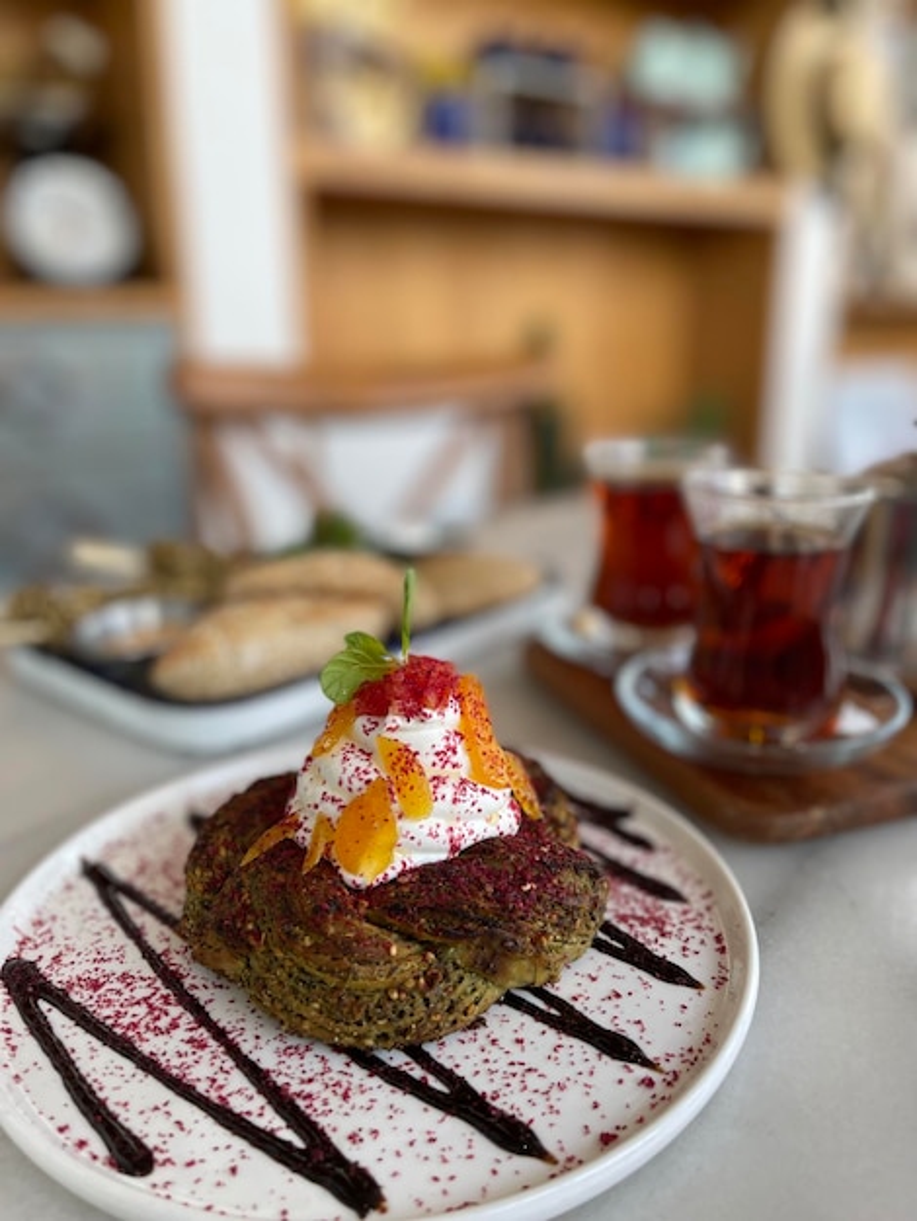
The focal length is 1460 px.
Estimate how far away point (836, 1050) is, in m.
0.389
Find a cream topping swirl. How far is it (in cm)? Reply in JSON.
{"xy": [441, 773], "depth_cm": 41.4}
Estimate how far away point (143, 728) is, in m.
0.563
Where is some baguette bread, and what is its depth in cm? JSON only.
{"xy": [262, 644], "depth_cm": 56.7}
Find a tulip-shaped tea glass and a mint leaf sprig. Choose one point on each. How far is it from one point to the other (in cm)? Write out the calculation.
Tulip-shaped tea glass: at (769, 601), depth ≈ 52.0 cm
Mint leaf sprig: at (367, 656), depth ≈ 42.3 cm
Offset in the image plane ≈ 13.8 cm
Depth offset = 52.0 - 42.3 = 9.7 cm
Total distance = √(offset in the image plane² + depth offset²) = √(13.8² + 9.7²) = 16.9 cm
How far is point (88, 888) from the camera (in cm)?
44.9
